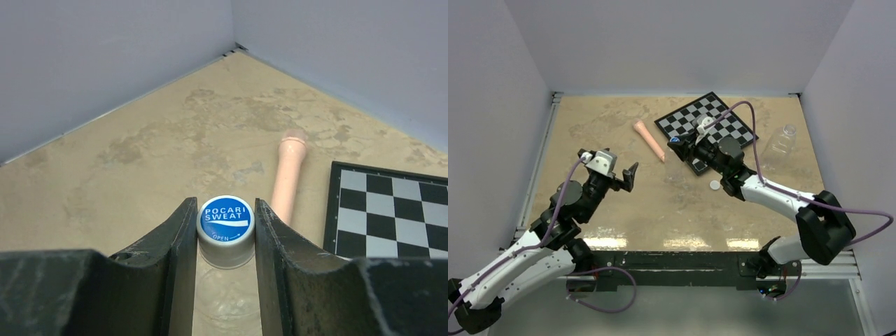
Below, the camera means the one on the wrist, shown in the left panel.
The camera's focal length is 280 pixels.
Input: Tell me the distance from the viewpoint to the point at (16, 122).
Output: 56.9 cm
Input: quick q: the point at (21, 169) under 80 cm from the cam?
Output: Yep
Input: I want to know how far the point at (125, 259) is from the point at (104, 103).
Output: 68.0 cm
